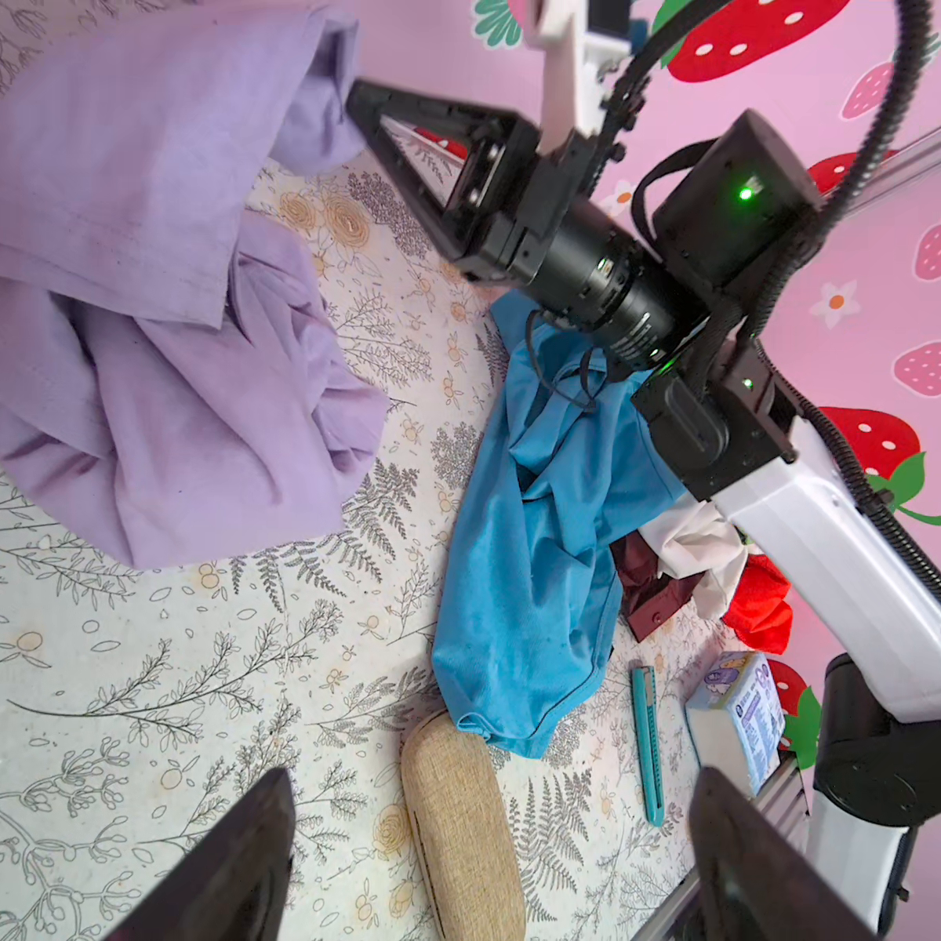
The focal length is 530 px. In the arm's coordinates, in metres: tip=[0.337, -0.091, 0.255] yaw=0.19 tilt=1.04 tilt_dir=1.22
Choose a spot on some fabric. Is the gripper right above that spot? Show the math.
Fabric: at (28, 240)
Where the gripper would land: (167, 740)
Offset right in the image ≈ -0.096 m
Offset up in the image ≈ 0.154 m
Image right, in the arm's axes = (cos(yaw), sin(yaw)) = (cos(0.19), sin(0.19)) = (0.982, 0.189)
Image up, in the arm's axes = (-sin(yaw), cos(yaw)) = (-0.189, 0.982)
Move = offset right × image right + offset up × image up = -0.096 × (0.982, 0.189) + 0.154 × (-0.189, 0.982) = (-0.123, 0.133) m
New position = tip + move = (0.337, -0.091) + (-0.123, 0.133) = (0.214, 0.042) m
Length of the move = √((-0.123)² + 0.133²) = 0.181 m
Lined up (within 0.02 m)? 0.181 ≥ 0.02, so no
